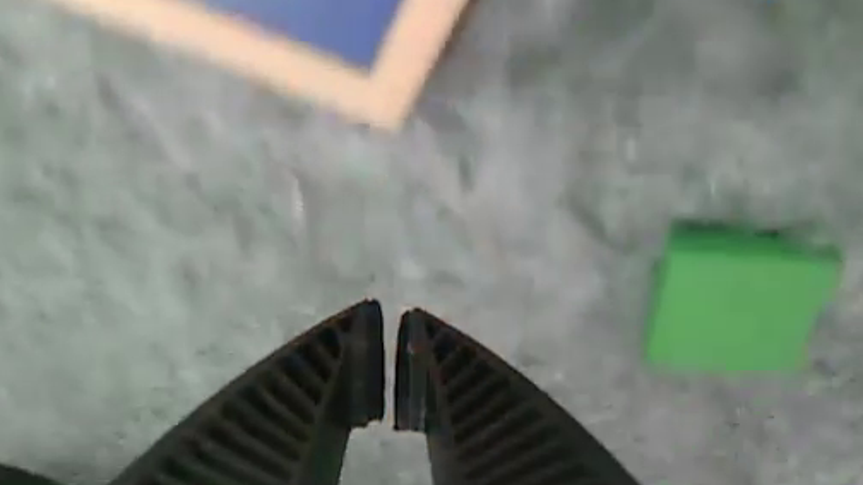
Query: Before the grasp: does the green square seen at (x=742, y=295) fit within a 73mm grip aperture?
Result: yes
